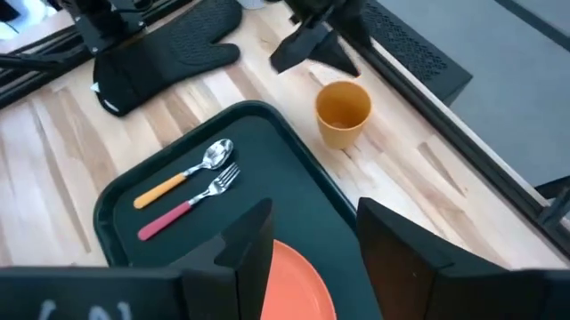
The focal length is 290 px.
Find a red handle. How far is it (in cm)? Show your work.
Pixel: (151, 229)
Opposite edges: (139, 237), (189, 204)
Span in pixels = sqrt((189 - 139)**2 + (237 - 204)**2) = 60 px
Physical span ~ 9.6 cm
Depth = focal length * physical span / span in pixels = 290 * 9.6 / 60 = 46.4 cm
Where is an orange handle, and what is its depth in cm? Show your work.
Pixel: (161, 189)
Opposite edges: (135, 205), (183, 174)
Span in pixels = sqrt((183 - 135)**2 + (205 - 174)**2) = 57 px
Physical span ~ 9.7 cm
Depth = focal length * physical span / span in pixels = 290 * 9.7 / 57 = 49.4 cm
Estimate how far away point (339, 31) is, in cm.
39.2
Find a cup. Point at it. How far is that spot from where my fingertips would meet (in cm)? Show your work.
Where the fingertips would meet: pixel (316, 212), depth ~ 10.9 cm
Cup: pixel (343, 98), depth ~ 45.7 cm
Forward = object depth - fingertip depth = 45.7 - 10.9 = 34.8 cm
Right of the fingertips ~ 7.7 cm
Down from the fingertips ~ -12.2 cm
Distance = sqrt(forward**2 + right**2 + down**2) = sqrt(34.8**2 + 7.7**2 + (-12.2)**2) = 37.7 cm
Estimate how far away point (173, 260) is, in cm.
45.9
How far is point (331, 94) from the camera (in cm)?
44.9
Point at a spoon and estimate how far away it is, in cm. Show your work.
Pixel: (216, 154)
Opposite edges: (141, 208), (232, 144)
Span in pixels = sqrt((232 - 141)**2 + (208 - 144)**2) = 111 px
Physical span ~ 19.0 cm
Depth = focal length * physical span / span in pixels = 290 * 19.0 / 111 = 49.6 cm
